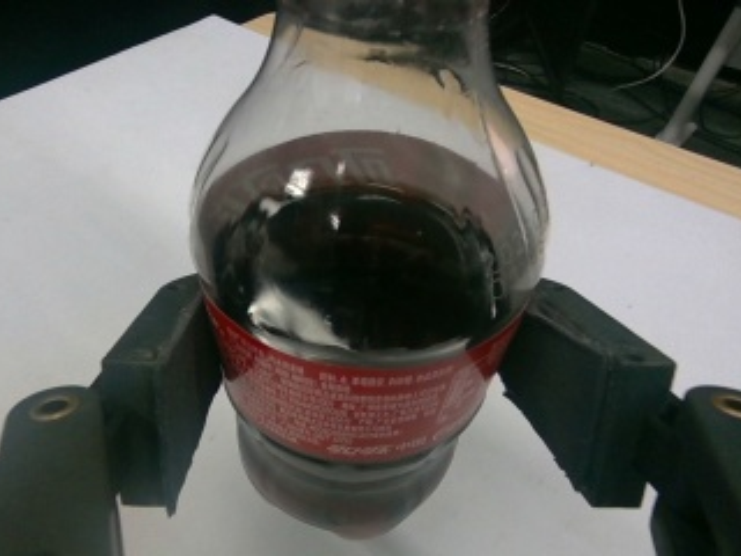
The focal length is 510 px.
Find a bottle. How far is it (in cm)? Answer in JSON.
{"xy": [371, 200], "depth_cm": 6.5}
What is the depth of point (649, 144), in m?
0.360
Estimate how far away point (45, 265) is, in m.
0.289
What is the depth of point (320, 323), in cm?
6.7
